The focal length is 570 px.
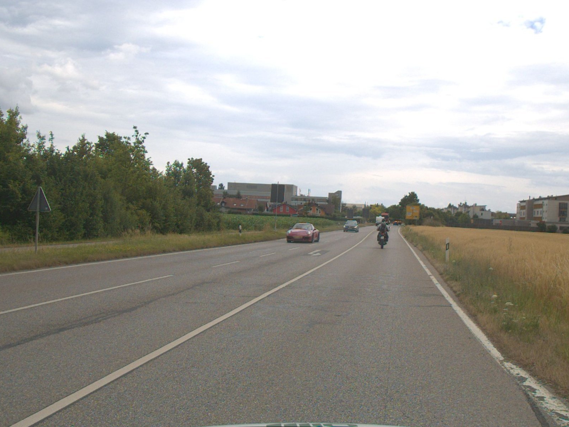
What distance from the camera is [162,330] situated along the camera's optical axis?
7575 millimetres

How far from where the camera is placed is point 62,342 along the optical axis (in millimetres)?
6760

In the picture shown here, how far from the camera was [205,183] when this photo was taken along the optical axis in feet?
182

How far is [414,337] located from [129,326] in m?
3.86

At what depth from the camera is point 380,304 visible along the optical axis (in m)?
10.6

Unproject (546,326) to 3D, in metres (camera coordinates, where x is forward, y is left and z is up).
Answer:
(8.47, -3.85, -1.58)

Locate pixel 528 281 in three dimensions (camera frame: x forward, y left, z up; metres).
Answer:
(13.29, -5.63, -1.49)

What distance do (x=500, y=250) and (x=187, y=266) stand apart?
1043cm

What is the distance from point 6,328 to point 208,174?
48457 mm

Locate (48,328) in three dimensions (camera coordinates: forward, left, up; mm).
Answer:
(7514, 3088, -1443)

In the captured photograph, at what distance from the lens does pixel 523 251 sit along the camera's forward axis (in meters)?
18.8

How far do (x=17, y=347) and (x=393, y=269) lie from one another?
1375cm

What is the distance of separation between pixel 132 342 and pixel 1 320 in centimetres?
249

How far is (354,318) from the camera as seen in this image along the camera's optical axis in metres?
8.99

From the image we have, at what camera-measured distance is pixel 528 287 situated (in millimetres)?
13223

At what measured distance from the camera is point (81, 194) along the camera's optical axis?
1253 inches

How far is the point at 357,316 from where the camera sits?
9.20 meters

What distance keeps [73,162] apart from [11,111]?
4403 mm

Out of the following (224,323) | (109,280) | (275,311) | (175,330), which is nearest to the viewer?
(175,330)

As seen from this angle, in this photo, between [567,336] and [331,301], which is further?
[331,301]

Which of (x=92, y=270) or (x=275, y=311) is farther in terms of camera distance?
(x=92, y=270)

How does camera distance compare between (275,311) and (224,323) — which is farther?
(275,311)

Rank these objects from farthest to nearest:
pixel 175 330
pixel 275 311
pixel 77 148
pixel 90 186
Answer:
1. pixel 77 148
2. pixel 90 186
3. pixel 275 311
4. pixel 175 330
